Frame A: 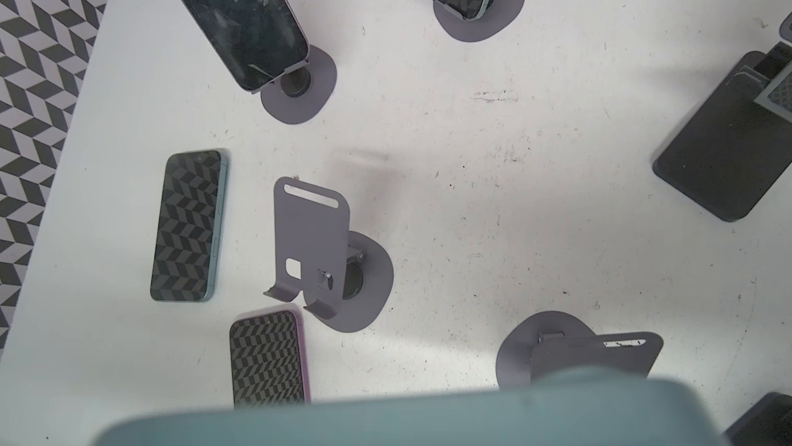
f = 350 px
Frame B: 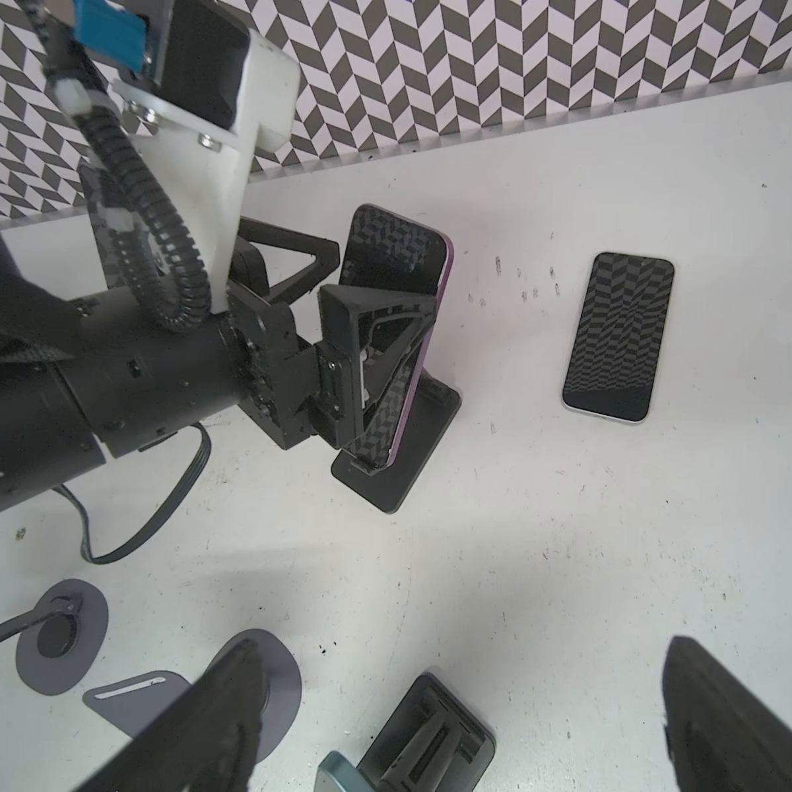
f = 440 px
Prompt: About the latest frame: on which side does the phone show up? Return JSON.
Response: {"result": "right"}

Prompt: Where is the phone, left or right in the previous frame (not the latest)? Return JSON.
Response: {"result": "left"}

